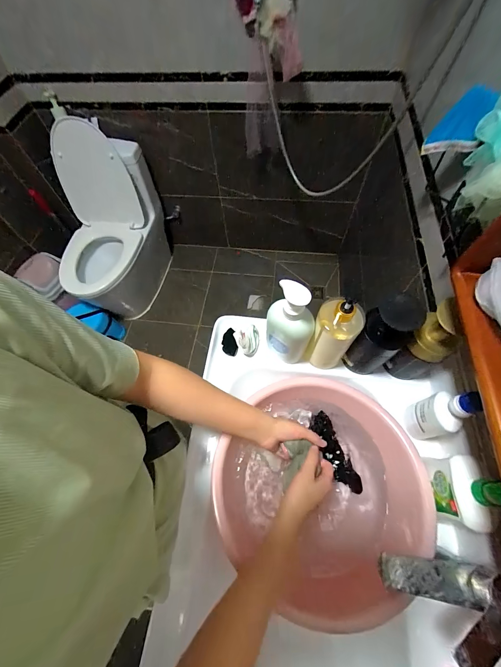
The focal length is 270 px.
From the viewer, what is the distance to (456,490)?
37.7 centimetres

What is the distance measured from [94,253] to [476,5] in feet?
5.55

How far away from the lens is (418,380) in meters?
0.56

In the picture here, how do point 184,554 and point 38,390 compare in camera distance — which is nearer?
point 38,390

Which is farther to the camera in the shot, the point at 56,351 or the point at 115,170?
the point at 115,170

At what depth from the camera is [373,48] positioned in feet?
2.82

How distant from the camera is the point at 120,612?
9.57 inches

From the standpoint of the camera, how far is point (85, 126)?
118.6 centimetres

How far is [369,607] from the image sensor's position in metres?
0.35

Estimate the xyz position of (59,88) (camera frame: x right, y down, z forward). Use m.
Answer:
(-0.828, -1.066, 1.165)

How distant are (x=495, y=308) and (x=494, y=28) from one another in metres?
0.70

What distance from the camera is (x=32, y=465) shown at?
0.606 ft

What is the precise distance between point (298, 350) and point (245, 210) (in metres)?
1.30

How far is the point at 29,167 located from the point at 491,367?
188.9 cm

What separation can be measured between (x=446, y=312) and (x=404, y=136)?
0.73m

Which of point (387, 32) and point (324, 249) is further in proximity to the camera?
point (324, 249)

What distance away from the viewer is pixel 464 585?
33.9cm

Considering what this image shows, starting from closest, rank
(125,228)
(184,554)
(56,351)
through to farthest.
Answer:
(56,351)
(184,554)
(125,228)

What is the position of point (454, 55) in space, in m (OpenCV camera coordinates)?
(0.462, -0.628, 0.608)

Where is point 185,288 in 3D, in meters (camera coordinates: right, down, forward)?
(-0.440, -0.306, 1.820)

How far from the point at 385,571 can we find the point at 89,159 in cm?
175.0

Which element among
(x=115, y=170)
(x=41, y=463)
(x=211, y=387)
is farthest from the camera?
(x=115, y=170)

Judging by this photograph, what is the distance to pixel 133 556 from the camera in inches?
10.53
